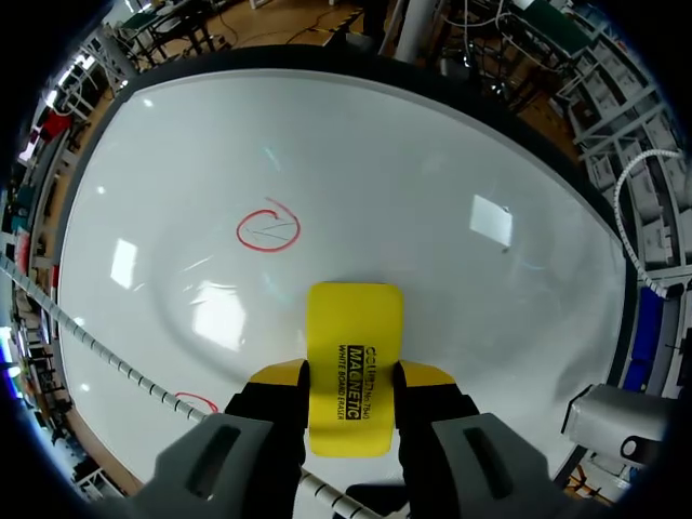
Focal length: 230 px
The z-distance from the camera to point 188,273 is 13.4 centimetres.
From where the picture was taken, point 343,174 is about 14.6 centimetres away.
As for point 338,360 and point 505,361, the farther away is point 505,361.
